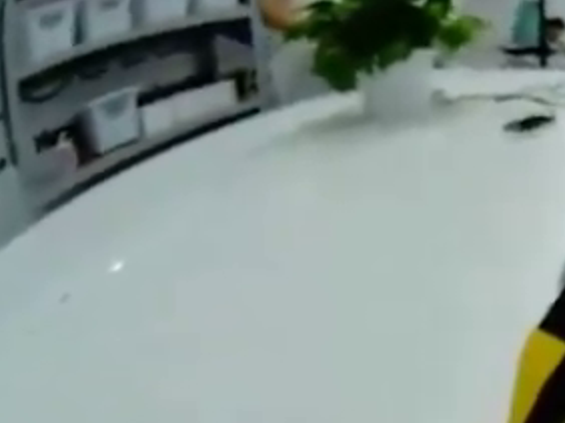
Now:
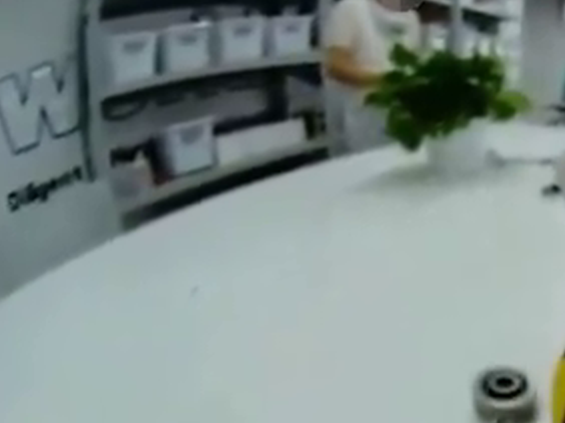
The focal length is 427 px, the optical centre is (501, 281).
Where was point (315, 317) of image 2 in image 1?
[192, 333]
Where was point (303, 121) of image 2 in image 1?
[234, 82]
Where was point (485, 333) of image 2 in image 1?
[459, 352]
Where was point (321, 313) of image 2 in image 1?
[200, 326]
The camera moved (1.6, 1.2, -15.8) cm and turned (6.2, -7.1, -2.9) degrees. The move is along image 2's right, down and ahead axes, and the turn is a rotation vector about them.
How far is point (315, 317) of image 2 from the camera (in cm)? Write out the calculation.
Same point in image 1: (192, 333)
Lens distortion: too large to triangulate
Depth by eye ≈ 38.7 cm
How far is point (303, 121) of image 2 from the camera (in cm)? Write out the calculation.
Same point in image 1: (234, 82)
Lens distortion: too large to triangulate
Depth by eye ≈ 254.2 cm
